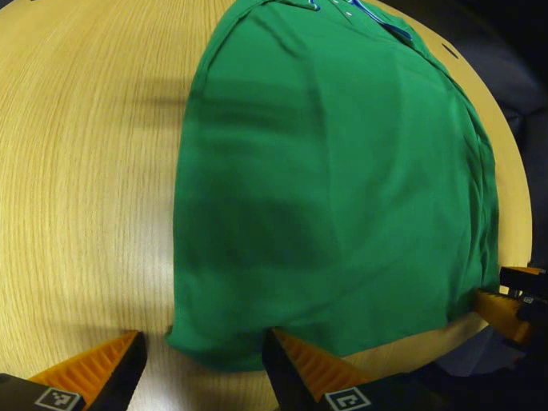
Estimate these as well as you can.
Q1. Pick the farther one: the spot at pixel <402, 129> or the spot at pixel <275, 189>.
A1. spot at pixel <402, 129>

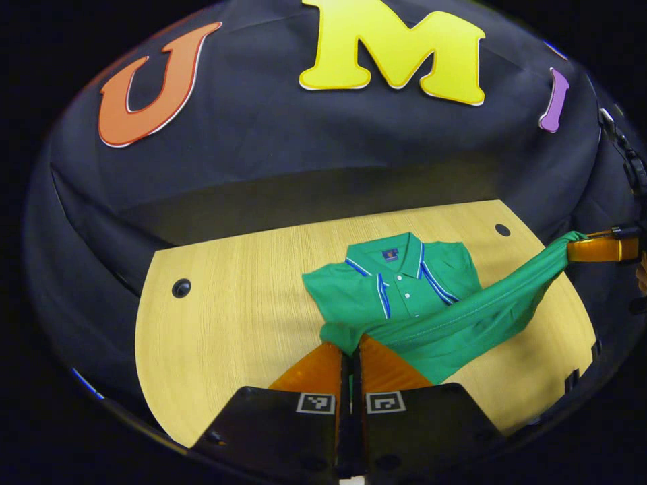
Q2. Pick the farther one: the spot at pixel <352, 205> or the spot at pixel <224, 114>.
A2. spot at pixel <352, 205>

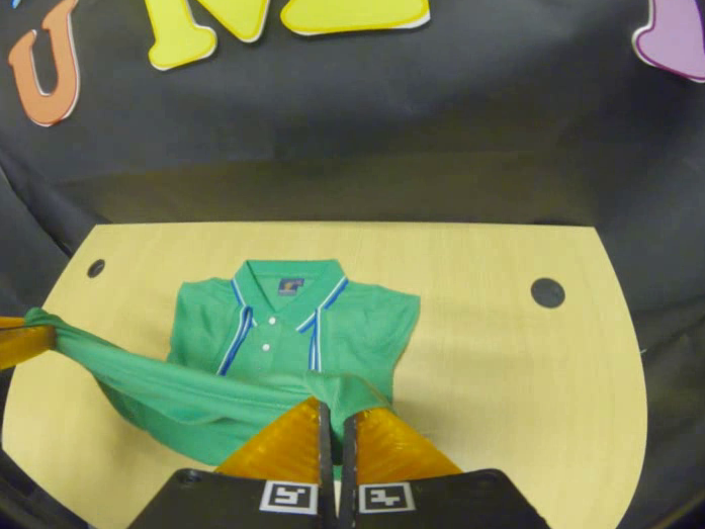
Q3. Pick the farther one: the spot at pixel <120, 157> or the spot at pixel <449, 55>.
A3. spot at pixel <120, 157>

